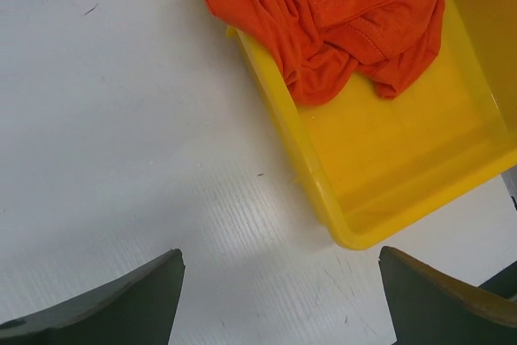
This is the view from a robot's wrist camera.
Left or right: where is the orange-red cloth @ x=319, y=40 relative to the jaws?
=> right
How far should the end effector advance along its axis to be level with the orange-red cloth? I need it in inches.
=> 7.7 inches
